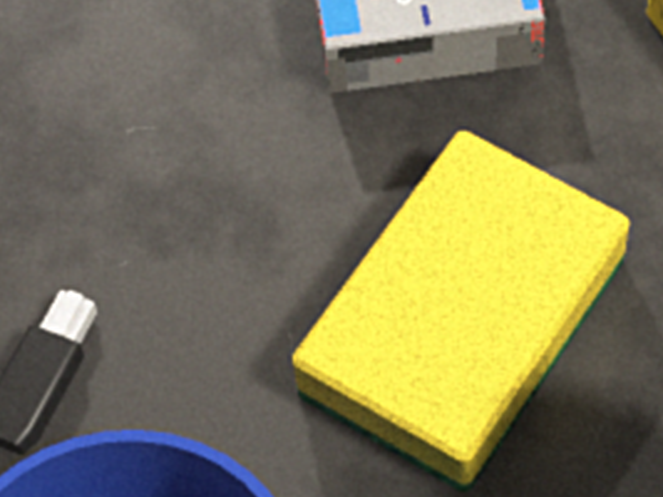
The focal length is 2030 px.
**How far is the plug at pixel <38, 376> away from the spot at <574, 264>? Tell me briefly.**
Best guess: 16.9 cm.

**Which object lies further away from the lens, the spot at <73, 460> or the spot at <584, 23>? Tell me briefly.**
I'd go with the spot at <584, 23>.

**Does the plug at pixel <38, 376> fall at a range of less than 50 cm from the camera?**
No

**What is the distance between the camera and the spot at <525, 214>? Tell me briefly.**
Looks like 63.5 cm.

**In this picture, how far from the camera is the spot at <48, 431>? Tell me briefly.**
63.8 cm from the camera.

